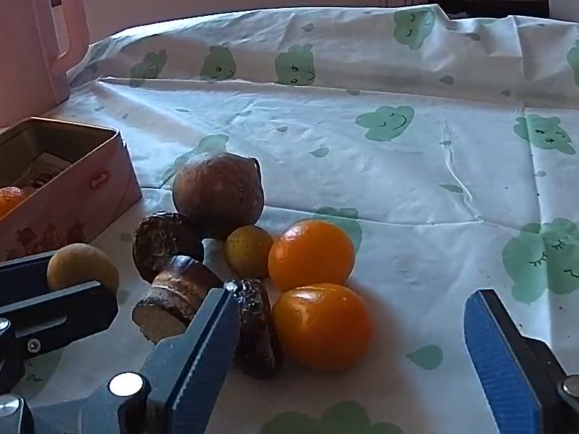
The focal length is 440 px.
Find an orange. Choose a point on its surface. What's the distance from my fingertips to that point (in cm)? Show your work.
Where the fingertips would meet: at (352, 303), depth: about 12.9 cm
Orange: at (321, 321), depth: about 15.0 cm
Ahead = object depth - fingertip depth = 15.0 - 12.9 = 2.1 cm
Right of the fingertips: about -1.1 cm
Down from the fingertips: about 1.2 cm
Distance = sqrt(ahead^2 + right^2 + down^2) = sqrt(2.1^2 + (-1.1)^2 + 1.2^2) = 2.7 cm
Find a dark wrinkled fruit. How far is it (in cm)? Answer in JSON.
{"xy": [165, 236], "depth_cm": 19.7}
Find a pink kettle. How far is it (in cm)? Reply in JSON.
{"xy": [17, 63], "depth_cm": 40.7}
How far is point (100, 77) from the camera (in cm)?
48.8
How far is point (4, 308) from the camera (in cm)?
10.3
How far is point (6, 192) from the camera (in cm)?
22.1
